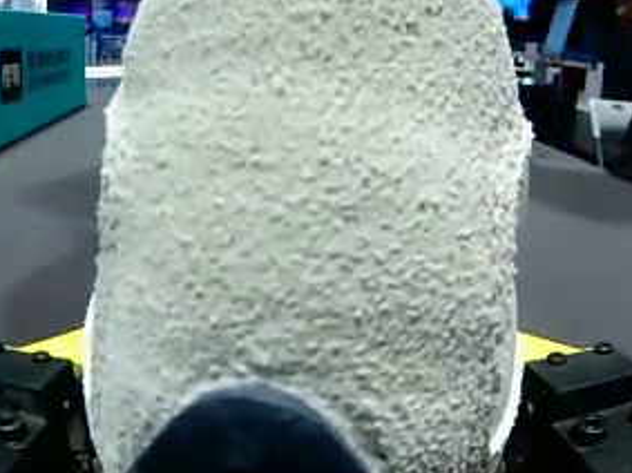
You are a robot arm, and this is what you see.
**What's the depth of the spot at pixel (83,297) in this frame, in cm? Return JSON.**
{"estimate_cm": 18.5}

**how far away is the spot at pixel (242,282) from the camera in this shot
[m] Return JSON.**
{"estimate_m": 0.057}

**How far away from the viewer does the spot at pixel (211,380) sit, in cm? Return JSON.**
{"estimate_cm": 5.7}

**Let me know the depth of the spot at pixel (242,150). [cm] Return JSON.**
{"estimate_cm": 5.7}

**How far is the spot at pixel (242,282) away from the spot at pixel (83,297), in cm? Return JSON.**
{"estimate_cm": 15.7}

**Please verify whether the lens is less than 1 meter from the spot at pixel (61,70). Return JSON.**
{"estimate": true}

